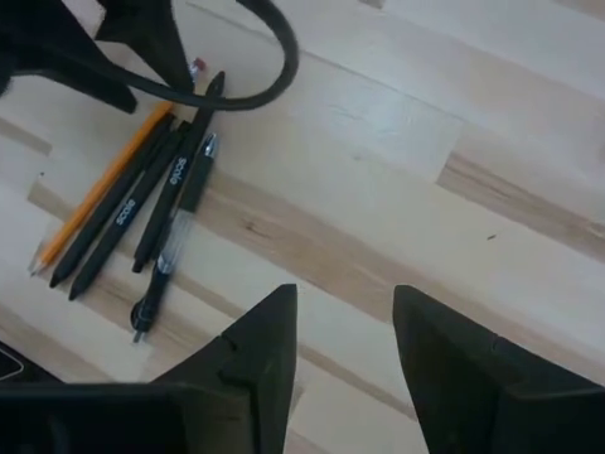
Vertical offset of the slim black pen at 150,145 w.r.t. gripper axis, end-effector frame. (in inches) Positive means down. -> -0.4
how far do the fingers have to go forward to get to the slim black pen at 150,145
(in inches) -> 7.2
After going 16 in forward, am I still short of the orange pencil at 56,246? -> No
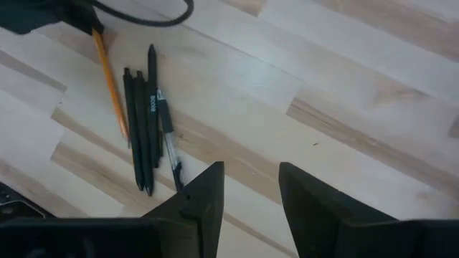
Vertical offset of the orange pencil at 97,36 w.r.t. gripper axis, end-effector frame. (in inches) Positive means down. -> -2.5
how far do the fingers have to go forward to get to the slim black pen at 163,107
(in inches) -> 6.5
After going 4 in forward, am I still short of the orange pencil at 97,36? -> Yes
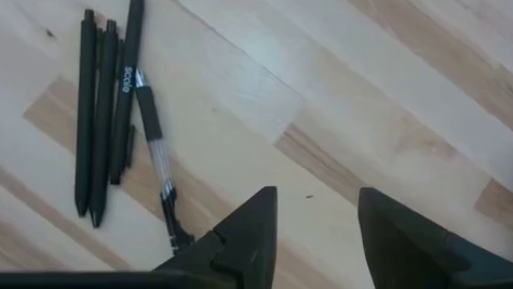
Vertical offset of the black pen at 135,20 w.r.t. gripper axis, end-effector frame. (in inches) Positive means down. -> -1.9
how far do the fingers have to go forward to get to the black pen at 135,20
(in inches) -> 6.9
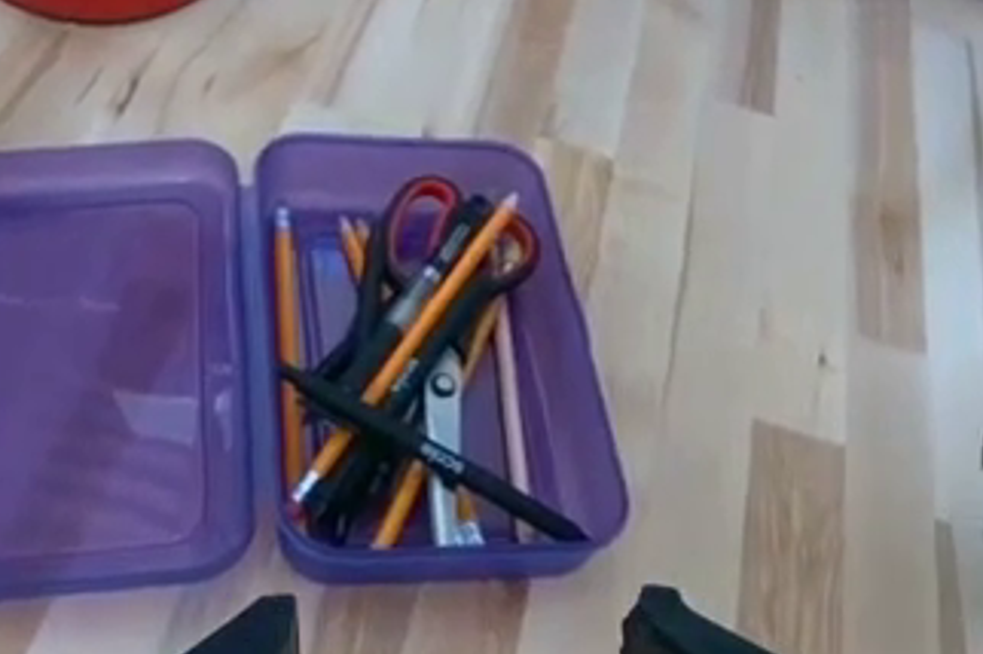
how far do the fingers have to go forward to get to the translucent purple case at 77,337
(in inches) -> 12.8
